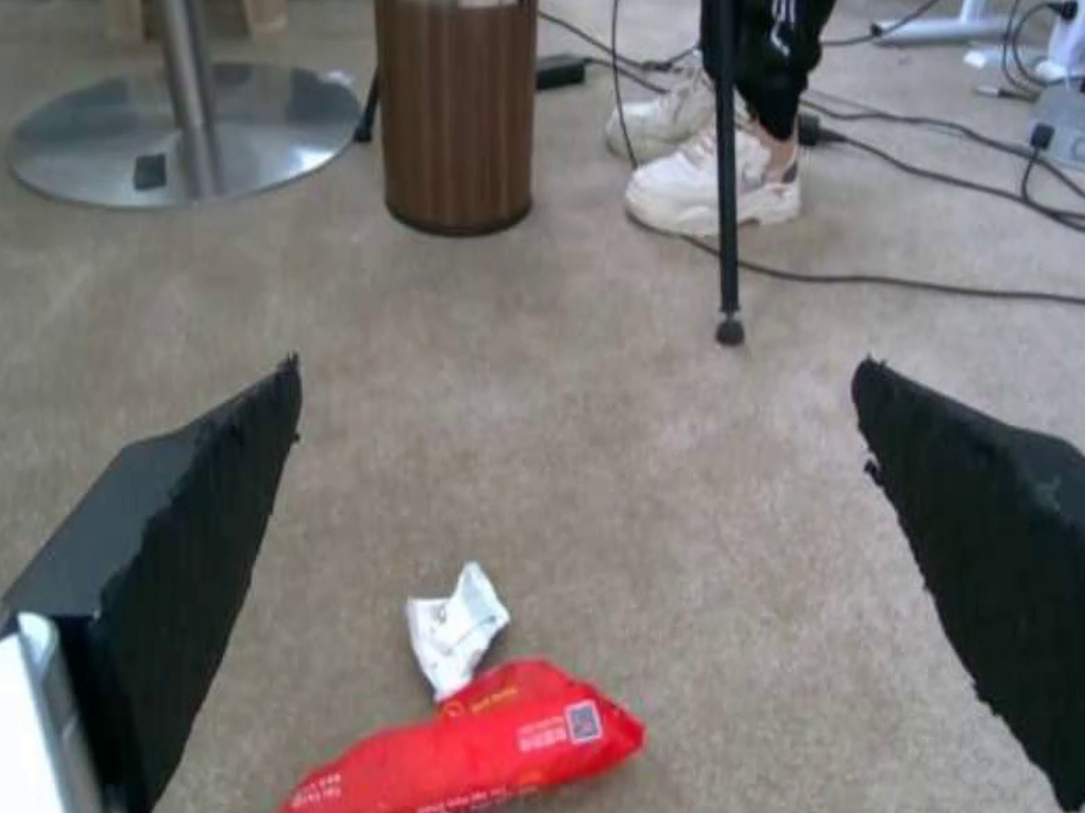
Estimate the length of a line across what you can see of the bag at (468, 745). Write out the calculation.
Actual size ≈ 21.8 cm
Opposite edges: (281, 804), (614, 700)
Size in pixels = sqrt((614 - 281)^2 + (804 - 700)^2) = 349 px
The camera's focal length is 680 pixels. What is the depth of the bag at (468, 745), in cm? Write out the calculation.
Depth = focal length * actual size / size in pixels = 680 * 21.8 / 349 = 42.5 cm
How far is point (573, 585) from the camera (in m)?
0.570
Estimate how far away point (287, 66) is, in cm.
149.0
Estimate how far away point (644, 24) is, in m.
1.894
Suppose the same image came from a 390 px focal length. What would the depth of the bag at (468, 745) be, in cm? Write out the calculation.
Depth = focal length * actual size / size in pixels = 390 * 21.8 / 349 = 24.4 cm
